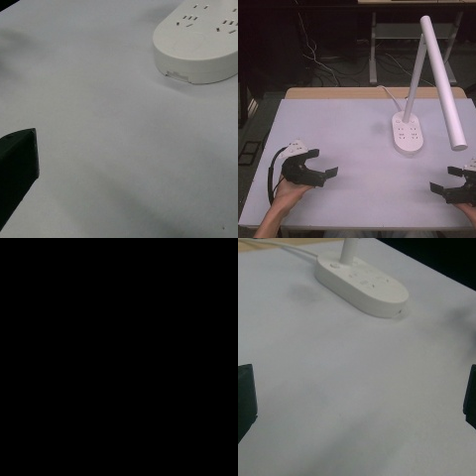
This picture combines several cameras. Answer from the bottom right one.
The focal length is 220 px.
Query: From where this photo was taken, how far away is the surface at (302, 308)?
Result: around 12.0 in
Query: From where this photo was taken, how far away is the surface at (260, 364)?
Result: around 8.6 in
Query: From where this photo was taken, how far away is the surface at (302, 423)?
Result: around 7.5 in
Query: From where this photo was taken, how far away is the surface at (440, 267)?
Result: around 25.9 in
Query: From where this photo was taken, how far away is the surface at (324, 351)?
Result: around 10.2 in
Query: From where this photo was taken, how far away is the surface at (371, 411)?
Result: around 8.7 in
